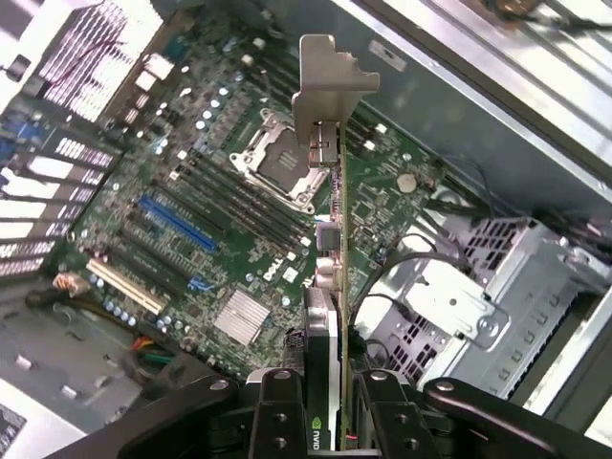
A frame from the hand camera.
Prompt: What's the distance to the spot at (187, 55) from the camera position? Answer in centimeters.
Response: Roughly 38.2 cm.

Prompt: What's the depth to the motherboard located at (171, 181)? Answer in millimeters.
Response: The motherboard located at (171, 181) sits about 385 mm away.

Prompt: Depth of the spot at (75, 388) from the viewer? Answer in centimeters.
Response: About 27.4 cm.

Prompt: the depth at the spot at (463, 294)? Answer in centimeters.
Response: 31.4 cm or so.

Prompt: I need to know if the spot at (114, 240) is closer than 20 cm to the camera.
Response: No.

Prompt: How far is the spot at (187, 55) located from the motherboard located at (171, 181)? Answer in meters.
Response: My estimate is 0.129 m.

